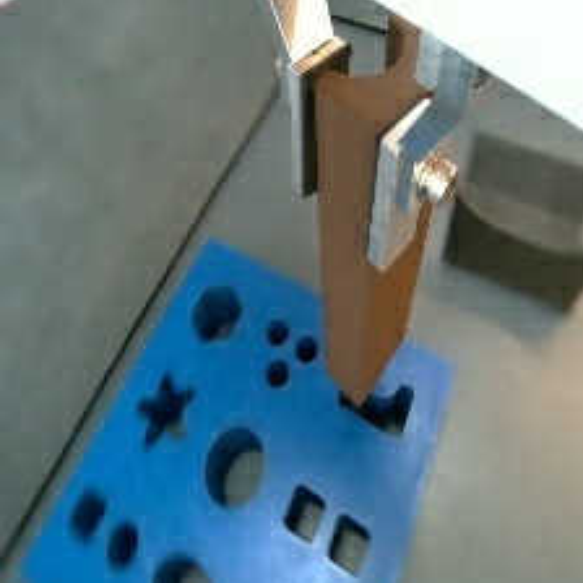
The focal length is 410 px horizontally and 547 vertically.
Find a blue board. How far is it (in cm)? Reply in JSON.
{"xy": [232, 370], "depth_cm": 31.6}
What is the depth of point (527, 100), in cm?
47.6
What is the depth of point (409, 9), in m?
0.079
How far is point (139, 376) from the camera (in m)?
0.322
